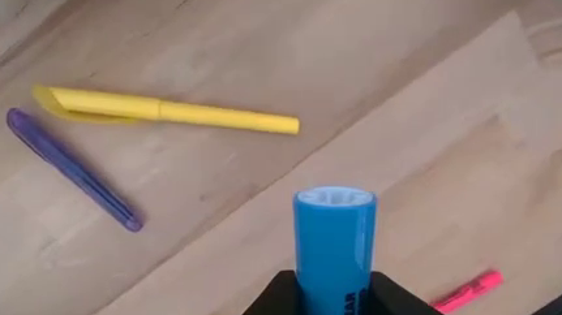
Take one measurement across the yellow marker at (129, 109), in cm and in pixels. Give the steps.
True size ≈ 13.8 cm
Edge pixels: (37, 100), (299, 128)
Size in the image = √((299 - 37)² + (128 - 100)²) = 263 px
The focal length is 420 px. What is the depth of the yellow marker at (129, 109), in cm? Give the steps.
Distance from the camera = focal length · true size / size in the image = 420 · 13.8 / 263 = 22.0 cm
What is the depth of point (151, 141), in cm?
23.5
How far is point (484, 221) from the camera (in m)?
0.28
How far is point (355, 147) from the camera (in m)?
0.25
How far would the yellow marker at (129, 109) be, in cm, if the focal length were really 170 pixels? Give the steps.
Distance from the camera = focal length · true size / size in the image = 170 · 13.8 / 263 = 8.9 cm
